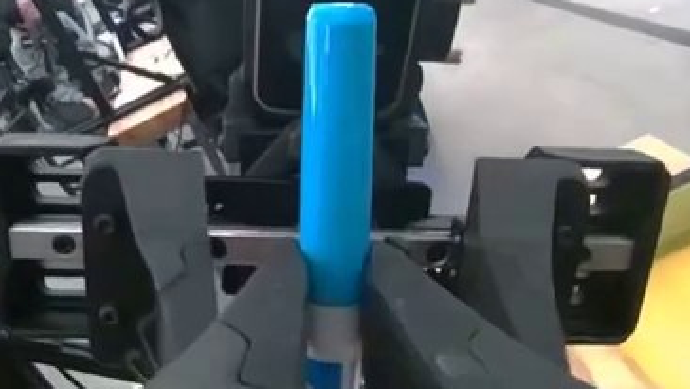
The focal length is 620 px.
The distance of the point at [357, 300] from the blue marker located at [332, 203] is about 0.6 inches.
The camera sees the blue marker located at [332, 203] at a depth of 3.8 inches.
Taking the point at [323, 25] as the reference, the point at [689, 310] is farther away by 20.1 inches.
The camera is separated from the point at [486, 116] by 111.3 inches.
Between the point at [383, 213] and the point at [357, 300], the greater distance from the camera belongs to the point at [383, 213].
A straight line from the point at [486, 116] to the point at [383, 213] would be 107.4 inches long.
The point at [181, 285] is at a depth of 5.5 inches.
The point at [689, 310] lies at a distance from the point at [323, 25] of about 24.1 inches.
